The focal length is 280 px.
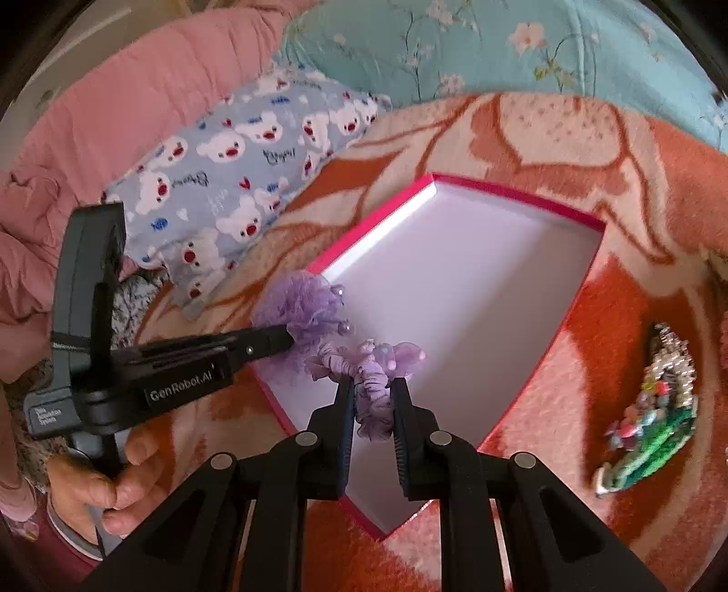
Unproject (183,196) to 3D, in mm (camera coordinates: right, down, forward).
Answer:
(-268, -168, 314)

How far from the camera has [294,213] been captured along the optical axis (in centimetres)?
41.6

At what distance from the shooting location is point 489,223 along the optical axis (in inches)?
9.81

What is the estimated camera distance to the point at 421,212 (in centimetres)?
29.7

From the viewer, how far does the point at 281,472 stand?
0.198 feet

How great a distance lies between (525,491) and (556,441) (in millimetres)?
110

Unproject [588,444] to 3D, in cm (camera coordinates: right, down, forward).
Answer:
(13.3, 7.9, 11.9)

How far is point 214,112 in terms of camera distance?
33.3cm

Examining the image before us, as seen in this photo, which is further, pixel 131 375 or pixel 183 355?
pixel 183 355

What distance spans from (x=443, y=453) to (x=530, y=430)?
0.357ft

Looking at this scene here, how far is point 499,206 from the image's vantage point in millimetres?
253

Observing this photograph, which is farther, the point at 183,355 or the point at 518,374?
the point at 518,374

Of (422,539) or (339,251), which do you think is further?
(339,251)

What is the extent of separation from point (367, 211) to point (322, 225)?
0.06 m

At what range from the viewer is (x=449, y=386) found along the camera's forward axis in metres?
0.17

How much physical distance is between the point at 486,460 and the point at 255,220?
16.77 inches

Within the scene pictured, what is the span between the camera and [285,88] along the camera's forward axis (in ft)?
1.20

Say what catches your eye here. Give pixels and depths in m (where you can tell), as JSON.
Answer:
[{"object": "green beaded clip", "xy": [655, 433]}, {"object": "lilac ruffled scrunchie", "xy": [364, 364], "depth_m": 0.118}, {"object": "box", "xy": [519, 199], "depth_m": 0.231}]
